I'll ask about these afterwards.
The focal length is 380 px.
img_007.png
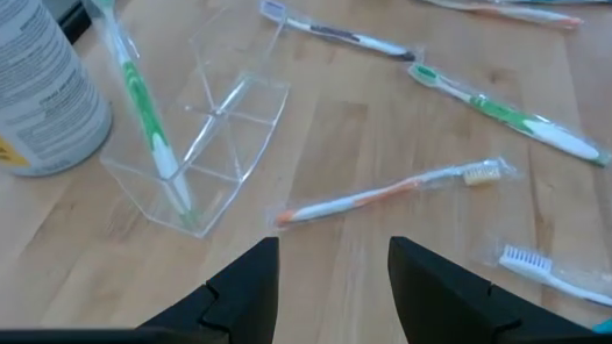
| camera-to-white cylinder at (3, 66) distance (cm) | 24 |
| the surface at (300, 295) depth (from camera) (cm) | 26 |
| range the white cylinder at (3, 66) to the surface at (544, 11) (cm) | 52 |
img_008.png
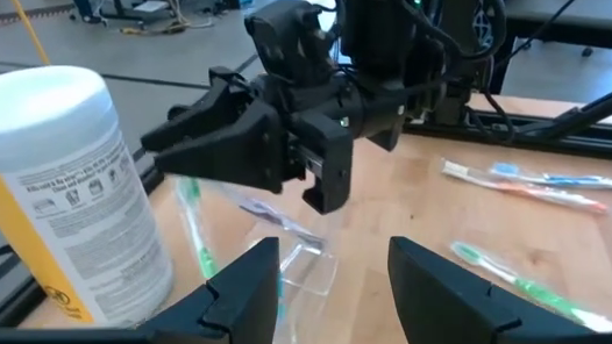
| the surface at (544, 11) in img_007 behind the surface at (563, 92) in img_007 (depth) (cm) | 8 |
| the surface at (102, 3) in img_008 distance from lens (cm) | 427 |
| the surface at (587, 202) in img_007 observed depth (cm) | 29 |
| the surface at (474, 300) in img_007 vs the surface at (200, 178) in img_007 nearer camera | surface at (474, 300) in img_007 |
